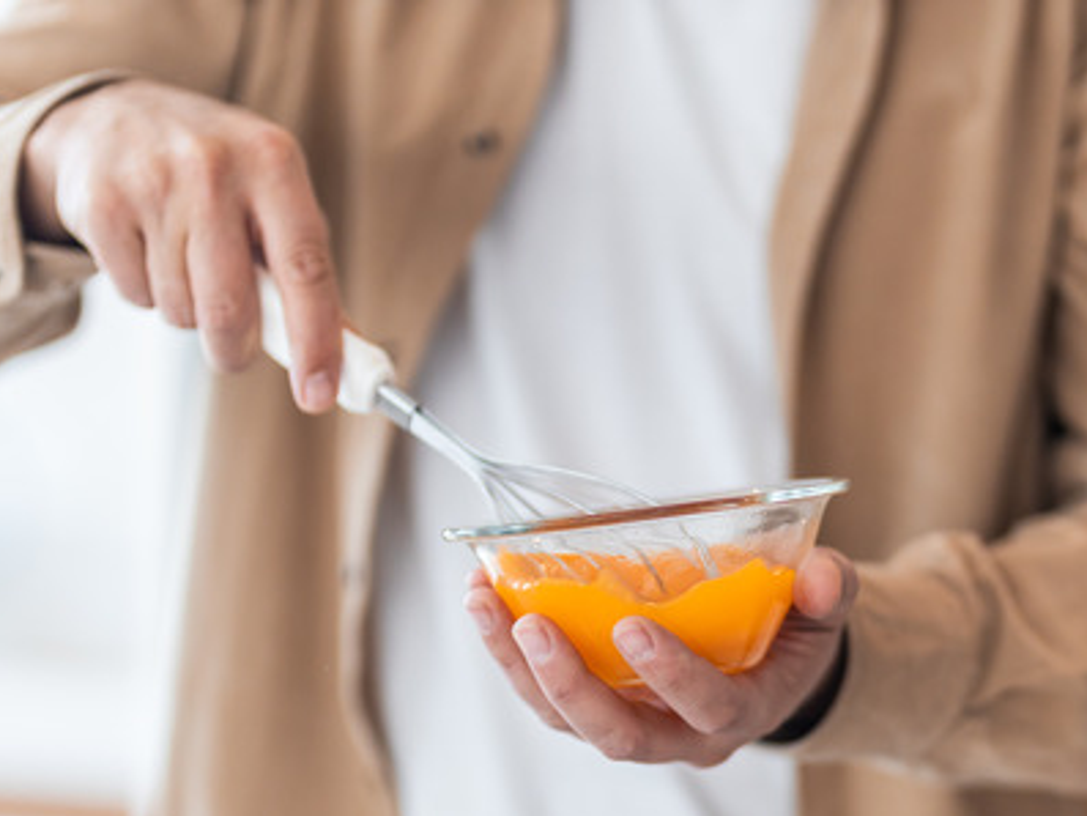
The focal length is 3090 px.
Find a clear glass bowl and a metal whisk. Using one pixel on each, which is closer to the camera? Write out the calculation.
Clear glass bowl: pixel (661, 570), depth: about 90.4 cm
Metal whisk: pixel (486, 472), depth: about 100.7 cm
Depths: 90.4 < 100.7
Answer: clear glass bowl
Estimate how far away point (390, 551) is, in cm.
126.5
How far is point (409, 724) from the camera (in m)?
1.268
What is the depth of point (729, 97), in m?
1.262
